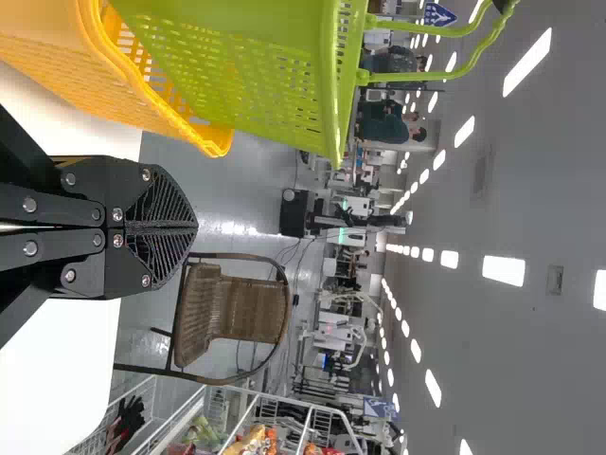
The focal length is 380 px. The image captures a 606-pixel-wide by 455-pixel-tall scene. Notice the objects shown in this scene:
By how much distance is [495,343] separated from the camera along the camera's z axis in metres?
4.210

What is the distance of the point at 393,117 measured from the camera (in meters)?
5.576

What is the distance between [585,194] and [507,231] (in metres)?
1.457

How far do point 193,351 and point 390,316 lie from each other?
764.6 cm

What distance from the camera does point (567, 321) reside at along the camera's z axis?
2.907 meters

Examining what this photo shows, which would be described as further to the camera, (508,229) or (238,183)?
(508,229)

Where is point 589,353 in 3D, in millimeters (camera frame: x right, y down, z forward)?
(1988, 902, 2605)

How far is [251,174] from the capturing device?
3356 millimetres

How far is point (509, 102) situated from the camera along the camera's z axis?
4.685 metres

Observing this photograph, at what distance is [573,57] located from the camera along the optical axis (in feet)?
10.936

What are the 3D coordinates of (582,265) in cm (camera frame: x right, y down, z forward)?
(209.3, 30.9, 280.7)

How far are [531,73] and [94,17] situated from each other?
4.995m

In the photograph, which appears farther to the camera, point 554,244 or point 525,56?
point 525,56

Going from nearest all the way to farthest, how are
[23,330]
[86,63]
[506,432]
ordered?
1. [86,63]
2. [23,330]
3. [506,432]

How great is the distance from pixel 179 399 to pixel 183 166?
1504mm

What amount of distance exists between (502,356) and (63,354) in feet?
14.552

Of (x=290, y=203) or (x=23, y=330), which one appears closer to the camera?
(x=23, y=330)

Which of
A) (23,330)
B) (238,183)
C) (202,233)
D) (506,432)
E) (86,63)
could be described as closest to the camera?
(86,63)

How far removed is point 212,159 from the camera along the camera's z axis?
254.1 cm

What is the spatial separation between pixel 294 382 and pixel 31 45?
7607mm

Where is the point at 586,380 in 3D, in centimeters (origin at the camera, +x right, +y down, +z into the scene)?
(196.6, 109.5, 260.3)

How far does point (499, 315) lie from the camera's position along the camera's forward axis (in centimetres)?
421.9

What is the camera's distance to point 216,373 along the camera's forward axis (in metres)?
3.158
